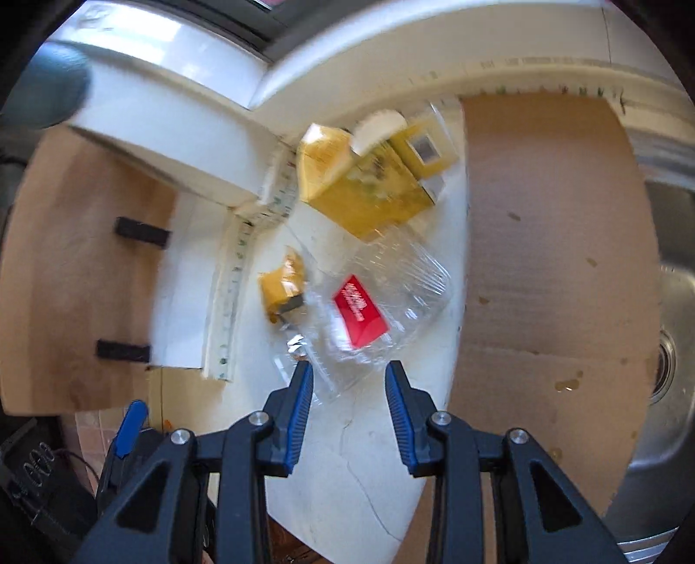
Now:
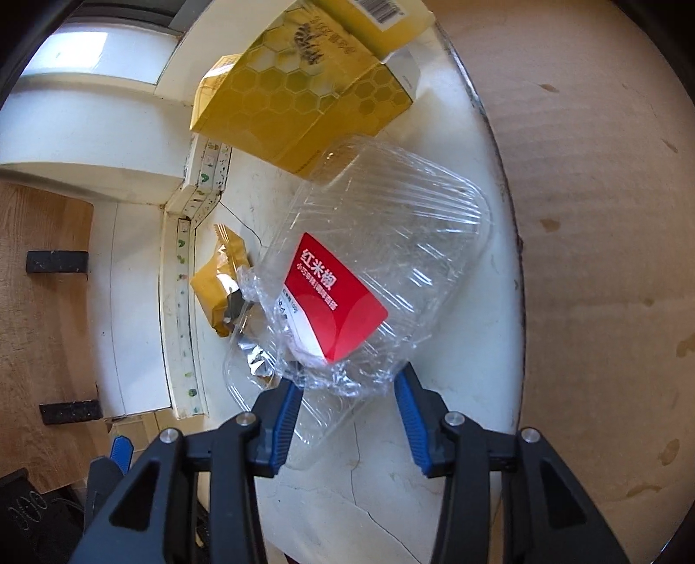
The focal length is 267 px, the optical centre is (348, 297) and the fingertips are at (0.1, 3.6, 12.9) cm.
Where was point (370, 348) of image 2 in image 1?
[375, 345]
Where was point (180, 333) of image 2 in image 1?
[225, 312]
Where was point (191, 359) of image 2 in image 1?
[228, 335]
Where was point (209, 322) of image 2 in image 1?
[264, 310]
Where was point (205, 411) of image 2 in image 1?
[229, 378]
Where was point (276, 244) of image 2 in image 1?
[329, 272]
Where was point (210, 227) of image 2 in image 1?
[273, 239]
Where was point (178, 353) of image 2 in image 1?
[220, 327]
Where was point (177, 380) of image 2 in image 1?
[213, 348]
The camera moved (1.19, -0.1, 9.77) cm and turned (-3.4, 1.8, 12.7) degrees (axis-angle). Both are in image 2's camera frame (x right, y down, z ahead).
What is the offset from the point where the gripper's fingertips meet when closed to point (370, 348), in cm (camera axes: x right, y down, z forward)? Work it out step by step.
Match in image 1: (375, 345)
Lens distortion: small
With the camera's turn undone = (375, 345) rotated by (3.4, -1.8, -12.7) degrees = (374, 323)
Parallax in y = 323 - 348 = -25 px
Pixels from centre = 323 - 297 = 26 px
Depth = (focal length * move down - pixels from centre * move ahead) / parallax = (267 * (-0.1) - 26 * 9.77) / (-25) = (-26.7 - 254.02) / (-25) = -280.72 / (-25) = 11.2 cm
Right of the camera = (x - centre x) * depth / focal length = (370 - 348) * 11.2 / 267 = 0.9 cm
Down from the camera = (y - centre y) * depth / focal length = (348 - 297) * 11.2 / 267 = 2.1 cm
From the fingertips = (right, down, depth) - fingertips = (0.9, 2.1, 11.2) - (0.1, 3.6, 12.9) = (0.8, -1.5, -1.7) cm
Is that point where the fingertips would close? no
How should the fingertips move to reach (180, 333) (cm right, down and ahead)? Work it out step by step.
Match in image 1: (225, 312)
Lens distortion: too large to triangulate
Estimated depth ≈ 27.6 cm
Right of the camera ≈ -20.4 cm
Down from the camera ≈ 4.3 cm
From the fingertips = (right, down, depth) - fingertips = (-20.4, 4.3, 27.6) - (0.1, 3.6, 12.9) = (-20.5, 0.7, 14.7) cm
Is that point where the fingertips would close? no
